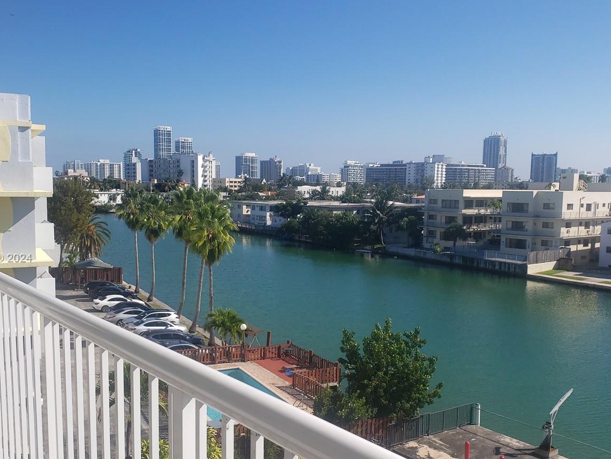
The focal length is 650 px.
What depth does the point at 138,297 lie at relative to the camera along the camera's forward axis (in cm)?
3140

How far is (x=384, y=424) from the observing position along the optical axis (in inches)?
588

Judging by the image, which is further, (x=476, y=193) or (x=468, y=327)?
(x=476, y=193)

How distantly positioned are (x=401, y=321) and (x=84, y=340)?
96.2 feet

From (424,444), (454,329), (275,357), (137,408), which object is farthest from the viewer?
(454,329)

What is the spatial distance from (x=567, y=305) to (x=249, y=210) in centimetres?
4506

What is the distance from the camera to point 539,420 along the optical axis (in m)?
18.5

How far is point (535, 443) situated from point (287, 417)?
17500 millimetres

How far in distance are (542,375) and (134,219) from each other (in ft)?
71.7

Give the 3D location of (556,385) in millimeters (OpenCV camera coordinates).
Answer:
(8386, 5217, 21651)

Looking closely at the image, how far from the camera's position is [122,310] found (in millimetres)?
25070

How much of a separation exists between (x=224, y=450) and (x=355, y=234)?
56609 mm

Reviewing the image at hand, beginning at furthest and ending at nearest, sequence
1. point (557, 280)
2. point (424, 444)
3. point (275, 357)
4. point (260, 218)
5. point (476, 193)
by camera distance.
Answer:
point (260, 218)
point (476, 193)
point (557, 280)
point (275, 357)
point (424, 444)

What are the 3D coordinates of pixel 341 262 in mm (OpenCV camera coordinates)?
(2727, 2538, 49945)

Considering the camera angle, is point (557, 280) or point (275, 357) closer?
point (275, 357)

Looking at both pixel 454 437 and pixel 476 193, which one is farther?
pixel 476 193

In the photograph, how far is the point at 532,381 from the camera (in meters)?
22.0

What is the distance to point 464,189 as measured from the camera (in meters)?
51.5

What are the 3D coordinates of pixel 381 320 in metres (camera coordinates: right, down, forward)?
(3.53, 4.26, 30.14)

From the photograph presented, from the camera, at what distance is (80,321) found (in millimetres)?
1480

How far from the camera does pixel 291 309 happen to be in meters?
31.6

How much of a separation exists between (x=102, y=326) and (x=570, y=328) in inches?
1219

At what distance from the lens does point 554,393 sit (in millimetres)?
20824
